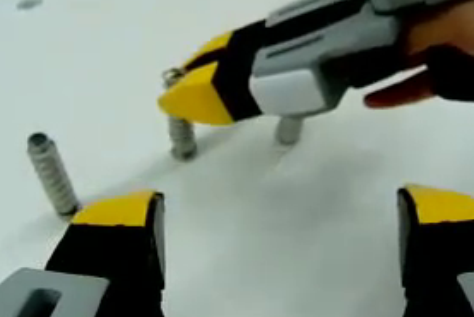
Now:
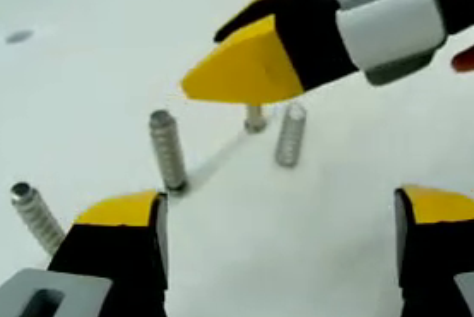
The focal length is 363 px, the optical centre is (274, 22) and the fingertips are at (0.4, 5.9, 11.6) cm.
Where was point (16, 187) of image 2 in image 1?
[32, 137]
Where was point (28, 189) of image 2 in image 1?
[44, 139]
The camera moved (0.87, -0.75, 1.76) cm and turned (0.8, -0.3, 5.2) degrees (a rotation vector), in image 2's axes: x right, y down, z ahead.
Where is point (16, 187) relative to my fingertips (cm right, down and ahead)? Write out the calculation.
Same point in image 1: (32, 137)
Lens distortion: too large to triangulate
Estimated depth ~ 12.4 cm
Right of the camera ~ -12.0 cm
Down from the camera ~ 7.7 cm
From the fingertips = (right, down, depth) - fingertips = (-12.0, 7.7, 12.4) - (0.4, 5.9, 11.6) = (-12.4, 1.8, 0.8) cm
Between the fingers? no
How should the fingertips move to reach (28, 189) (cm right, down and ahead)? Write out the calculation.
Same point in image 1: (44, 139)
Lens distortion: too large to triangulate
Estimated depth ~ 12.6 cm
Right of the camera ~ -11.4 cm
Down from the camera ~ 7.7 cm
From the fingertips = (right, down, depth) - fingertips = (-11.4, 7.7, 12.6) - (0.4, 5.9, 11.6) = (-11.8, 1.8, 1.0) cm
Between the fingers? no
